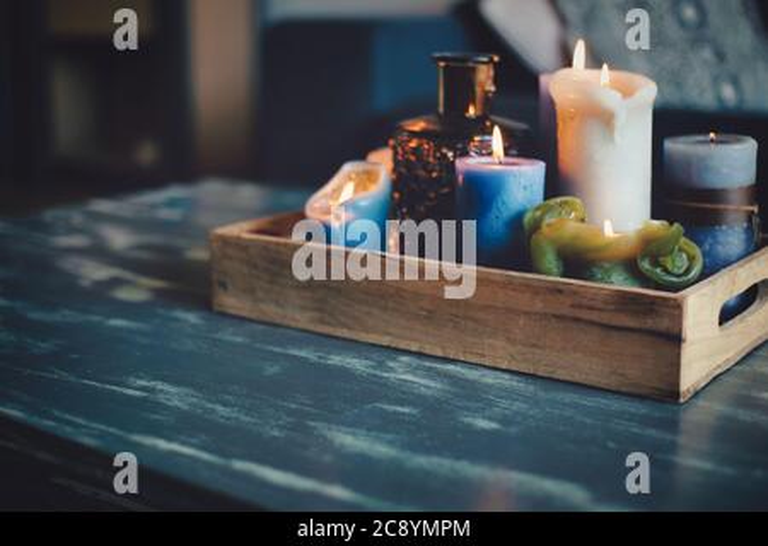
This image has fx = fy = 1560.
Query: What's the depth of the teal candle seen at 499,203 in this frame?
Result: 45.1 inches
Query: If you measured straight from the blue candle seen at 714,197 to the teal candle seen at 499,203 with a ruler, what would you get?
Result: 6.2 inches
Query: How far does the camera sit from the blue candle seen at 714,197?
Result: 44.9 inches
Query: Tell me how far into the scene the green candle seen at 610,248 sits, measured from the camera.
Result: 43.1 inches
